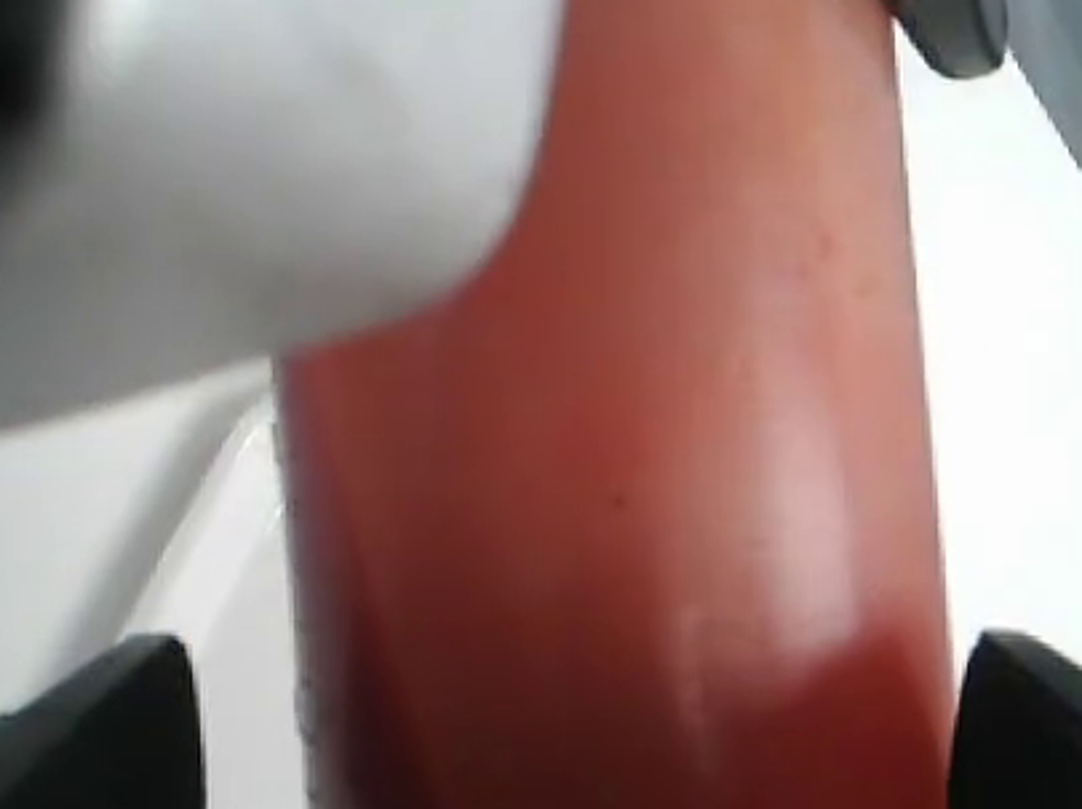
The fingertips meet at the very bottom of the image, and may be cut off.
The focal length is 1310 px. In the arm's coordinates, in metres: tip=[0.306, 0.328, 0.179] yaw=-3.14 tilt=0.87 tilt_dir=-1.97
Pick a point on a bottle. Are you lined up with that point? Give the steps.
Bottle: pixel (623, 620)
Where the gripper would land if lowered straight down: (570, 802)
Error right in the image ≈ -0.006 m (measured parallel to the ground, though from here the point appears right of the landing spot)
Error up in the image ≈ 0.011 m
Image right, in the arm's axes = (cos(yaw), sin(yaw)) = (cos(-3.14), sin(-3.14)) = (-1.000, -0.002)
Image up, in the arm's axes = (-sin(yaw), cos(yaw)) = (0.002, -1.000)
Move = error right * image right + error up * image up = -0.006 * (-1.000, -0.002) + 0.011 * (0.002, -1.000) = (0.006, -0.011) m
New position = tip + move = (0.306, 0.328) + (0.006, -0.011) = (0.312, 0.317) m
Length of the move = sqrt(0.006^2 + (-0.011)^2) = 0.013 m
Lined up (within 0.02 m)? 0.013 < 0.02, so yes
